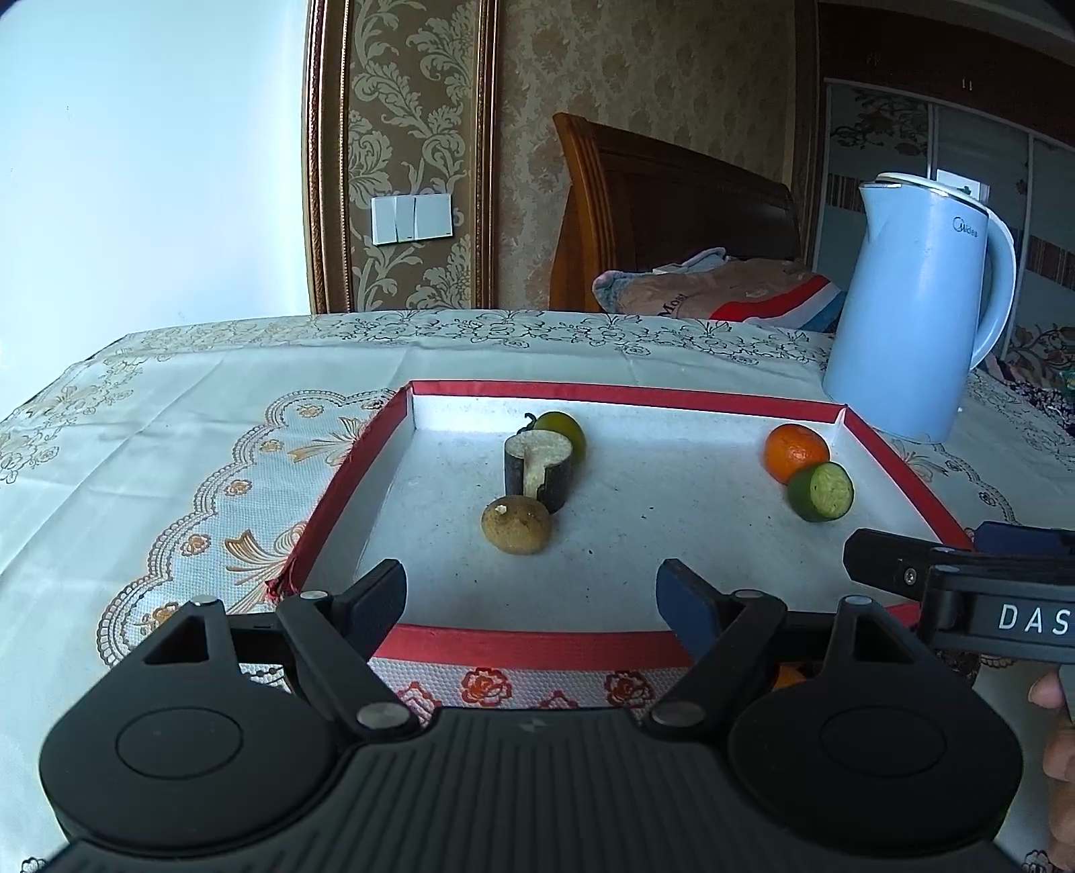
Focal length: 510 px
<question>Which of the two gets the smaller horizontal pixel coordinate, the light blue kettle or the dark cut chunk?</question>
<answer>The dark cut chunk.</answer>
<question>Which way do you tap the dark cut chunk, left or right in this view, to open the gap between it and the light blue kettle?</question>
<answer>Left.</answer>
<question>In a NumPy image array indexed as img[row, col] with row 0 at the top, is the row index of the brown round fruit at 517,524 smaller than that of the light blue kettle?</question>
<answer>No.</answer>
